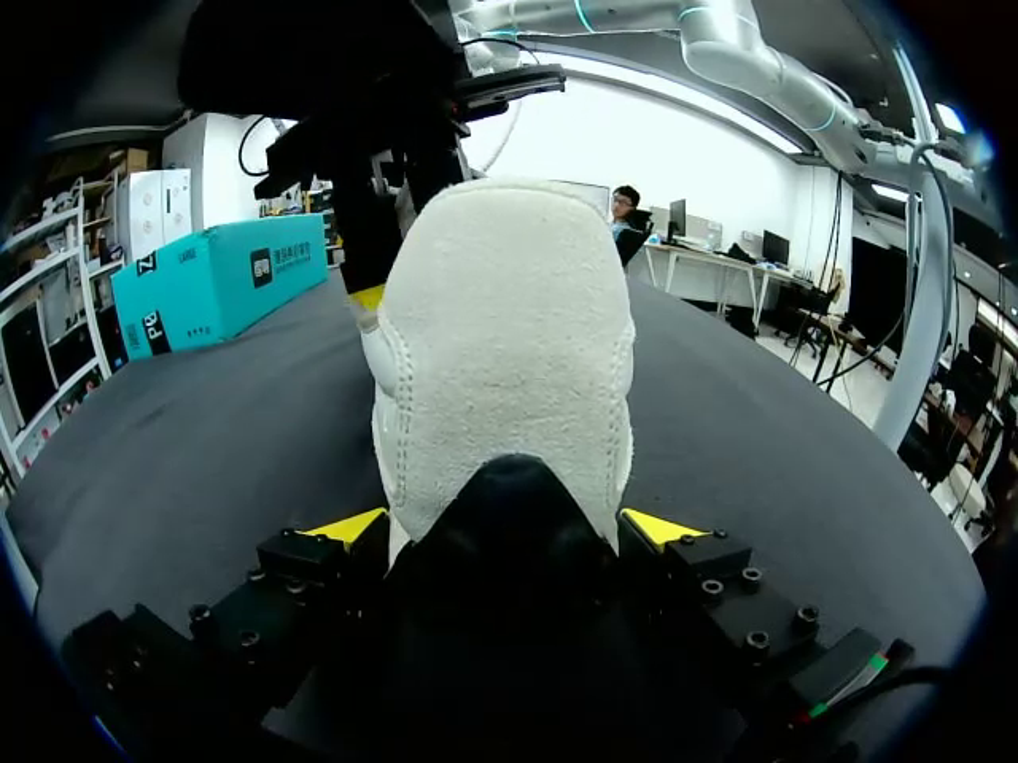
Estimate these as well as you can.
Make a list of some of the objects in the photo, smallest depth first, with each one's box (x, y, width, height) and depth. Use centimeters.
- black computer monitor: [668, 200, 19, 40], 264.0 cm
- black computer monitor: [762, 230, 27, 35], 289.3 cm
- white desk: [643, 243, 167, 84], 301.5 cm

